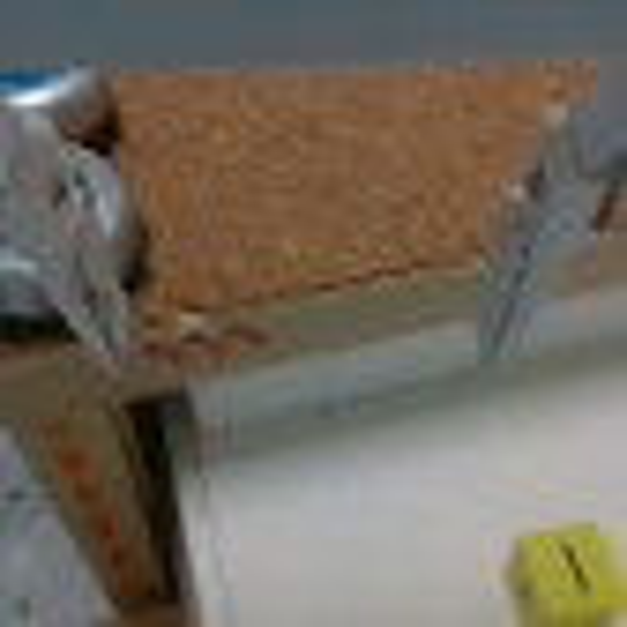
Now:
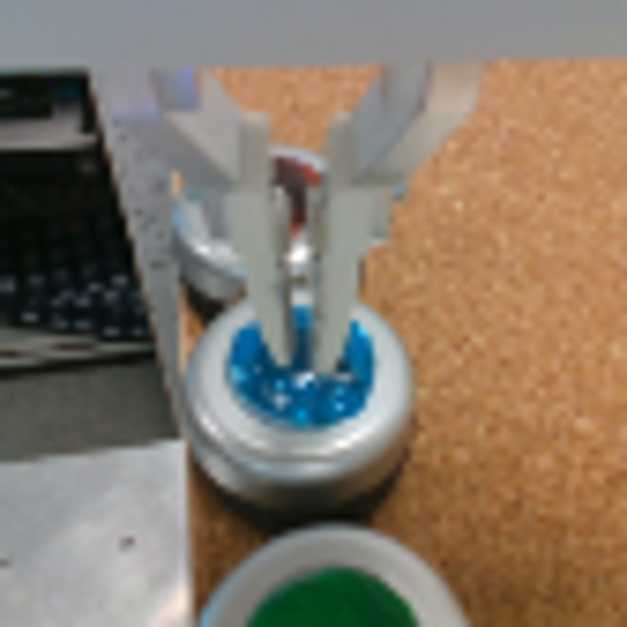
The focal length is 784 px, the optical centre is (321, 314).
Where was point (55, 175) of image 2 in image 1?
out of view
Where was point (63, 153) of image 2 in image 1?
out of view
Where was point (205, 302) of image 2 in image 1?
out of view
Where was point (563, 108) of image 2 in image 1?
out of view
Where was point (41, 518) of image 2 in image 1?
out of view
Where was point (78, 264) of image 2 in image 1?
out of view
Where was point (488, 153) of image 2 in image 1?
out of view
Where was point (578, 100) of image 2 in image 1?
out of view
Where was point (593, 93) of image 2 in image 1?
out of view
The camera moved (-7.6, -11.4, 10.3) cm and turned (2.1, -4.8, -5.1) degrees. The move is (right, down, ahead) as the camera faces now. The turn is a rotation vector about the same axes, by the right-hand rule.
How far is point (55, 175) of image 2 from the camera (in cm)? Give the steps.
In image 1: out of view, so can't triangulate
Estimated depth ≈ 168.1 cm
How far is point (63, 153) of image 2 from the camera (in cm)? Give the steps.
In image 1: out of view, so can't triangulate
Estimated depth ≈ 163.3 cm
